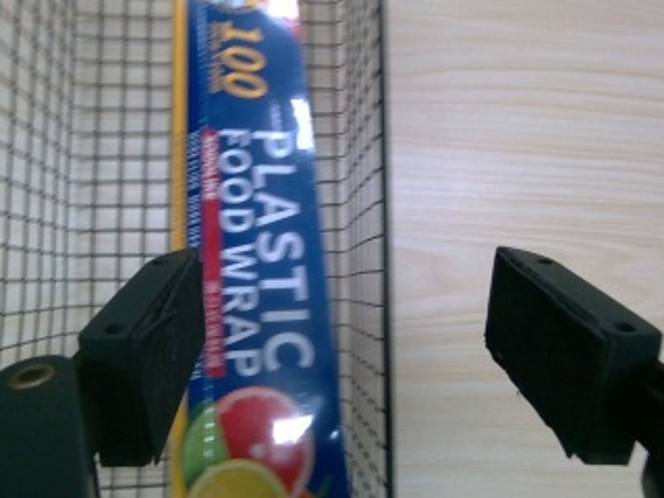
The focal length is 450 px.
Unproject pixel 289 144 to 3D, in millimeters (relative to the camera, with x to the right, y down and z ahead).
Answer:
(-16, -38, 163)

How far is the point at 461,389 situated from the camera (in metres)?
0.251

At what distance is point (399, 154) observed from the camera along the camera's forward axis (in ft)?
0.840

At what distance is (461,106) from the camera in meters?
0.264

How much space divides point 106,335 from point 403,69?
0.240 meters

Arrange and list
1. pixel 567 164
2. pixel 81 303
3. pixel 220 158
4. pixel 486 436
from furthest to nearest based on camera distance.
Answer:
pixel 567 164 > pixel 486 436 > pixel 81 303 > pixel 220 158

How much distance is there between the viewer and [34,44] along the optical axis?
8.84 inches

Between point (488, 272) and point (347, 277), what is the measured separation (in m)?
0.080

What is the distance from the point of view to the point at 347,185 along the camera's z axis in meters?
0.251

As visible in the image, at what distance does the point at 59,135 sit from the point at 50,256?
2.43 inches

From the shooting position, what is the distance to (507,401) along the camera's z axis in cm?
25.4

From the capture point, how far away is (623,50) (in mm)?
284

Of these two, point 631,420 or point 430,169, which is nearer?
point 631,420

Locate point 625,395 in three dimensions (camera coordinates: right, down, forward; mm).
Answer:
(44, 22, 71)

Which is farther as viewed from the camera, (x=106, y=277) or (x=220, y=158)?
(x=106, y=277)

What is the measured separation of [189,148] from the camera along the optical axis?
158 millimetres

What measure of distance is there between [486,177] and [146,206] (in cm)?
18.9

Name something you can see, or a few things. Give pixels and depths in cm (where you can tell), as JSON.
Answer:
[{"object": "box", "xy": [264, 258], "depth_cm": 15.3}, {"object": "basket", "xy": [28, 208]}]
